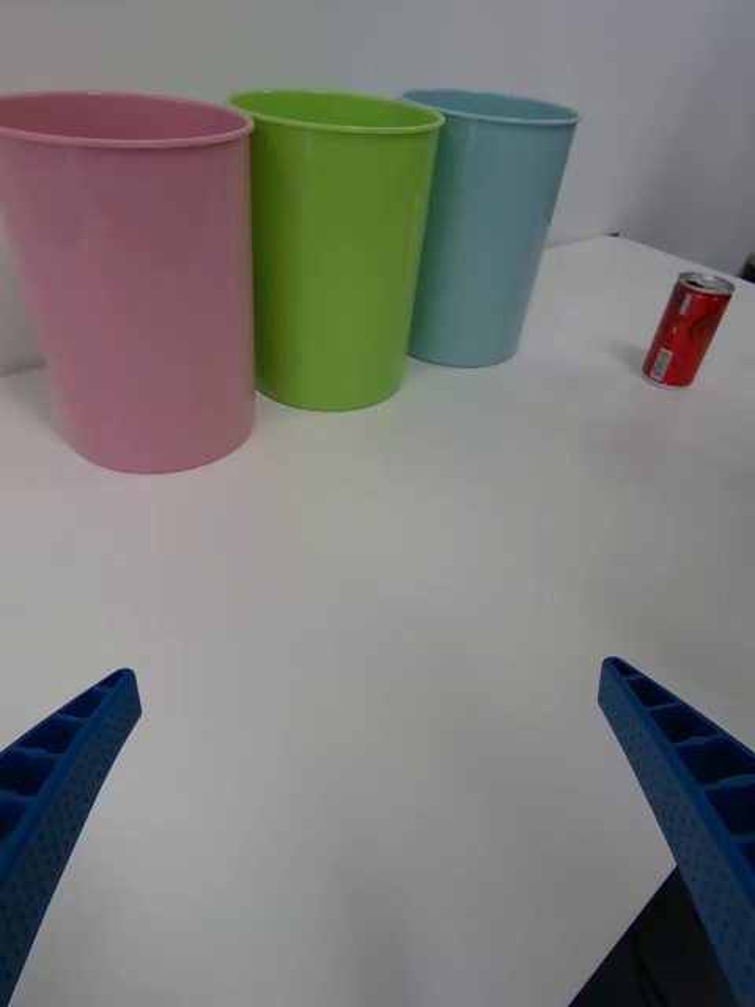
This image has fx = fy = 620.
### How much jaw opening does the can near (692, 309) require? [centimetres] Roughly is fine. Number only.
5

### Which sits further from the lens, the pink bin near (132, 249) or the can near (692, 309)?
can

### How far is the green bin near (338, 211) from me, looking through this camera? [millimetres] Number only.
420

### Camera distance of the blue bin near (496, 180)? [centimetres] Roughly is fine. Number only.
50

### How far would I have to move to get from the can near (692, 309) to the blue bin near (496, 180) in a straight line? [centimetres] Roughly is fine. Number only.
23

